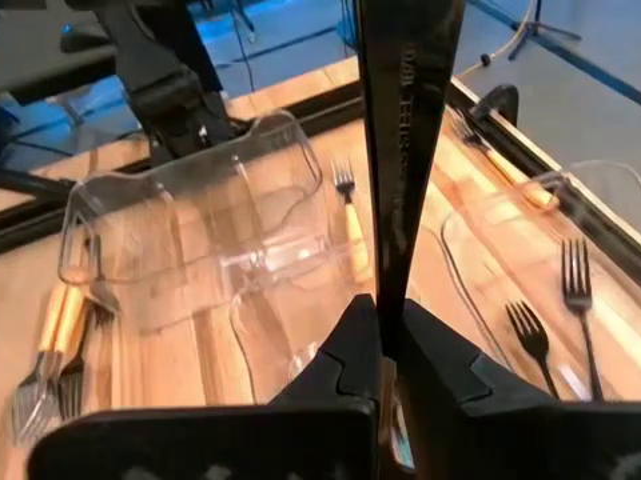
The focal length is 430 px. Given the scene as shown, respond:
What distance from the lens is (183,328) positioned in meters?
0.463

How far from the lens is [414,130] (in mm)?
73

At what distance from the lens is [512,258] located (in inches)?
16.68

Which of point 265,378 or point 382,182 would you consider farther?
point 265,378

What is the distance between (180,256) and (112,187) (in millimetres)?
116

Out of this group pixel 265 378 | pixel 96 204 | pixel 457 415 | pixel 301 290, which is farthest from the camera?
pixel 96 204

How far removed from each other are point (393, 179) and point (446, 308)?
35.5 centimetres

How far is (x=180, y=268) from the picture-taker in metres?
0.518

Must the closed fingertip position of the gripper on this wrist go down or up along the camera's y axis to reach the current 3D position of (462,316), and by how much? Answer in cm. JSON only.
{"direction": "down", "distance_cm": 5.4}

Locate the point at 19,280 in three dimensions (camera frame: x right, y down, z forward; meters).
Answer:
(-0.379, 0.051, 0.573)

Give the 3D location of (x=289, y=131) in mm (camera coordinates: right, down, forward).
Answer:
(-36, -131, 524)

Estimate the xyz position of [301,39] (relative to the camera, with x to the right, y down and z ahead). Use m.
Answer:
(-0.119, -1.286, 2.772)

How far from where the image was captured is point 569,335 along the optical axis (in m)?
0.360

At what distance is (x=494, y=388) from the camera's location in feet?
0.199

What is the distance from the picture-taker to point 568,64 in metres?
2.072

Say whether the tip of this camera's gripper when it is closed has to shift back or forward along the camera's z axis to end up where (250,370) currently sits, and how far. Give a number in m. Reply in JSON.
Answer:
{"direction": "forward", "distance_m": 0.304}

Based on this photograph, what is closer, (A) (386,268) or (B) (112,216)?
(A) (386,268)

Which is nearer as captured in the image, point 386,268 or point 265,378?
point 386,268

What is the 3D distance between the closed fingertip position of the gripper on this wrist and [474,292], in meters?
0.330

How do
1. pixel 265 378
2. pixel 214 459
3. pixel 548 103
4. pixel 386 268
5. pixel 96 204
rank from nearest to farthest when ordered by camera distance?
1. pixel 214 459
2. pixel 386 268
3. pixel 265 378
4. pixel 96 204
5. pixel 548 103

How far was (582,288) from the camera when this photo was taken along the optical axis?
0.382 metres

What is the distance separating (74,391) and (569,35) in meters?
2.736

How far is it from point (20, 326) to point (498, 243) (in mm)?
545

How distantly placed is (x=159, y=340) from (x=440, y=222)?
326mm

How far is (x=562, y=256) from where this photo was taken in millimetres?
411

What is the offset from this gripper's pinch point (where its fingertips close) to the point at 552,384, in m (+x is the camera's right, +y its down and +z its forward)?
(0.169, 0.099, 0.227)

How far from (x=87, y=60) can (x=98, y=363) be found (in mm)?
660
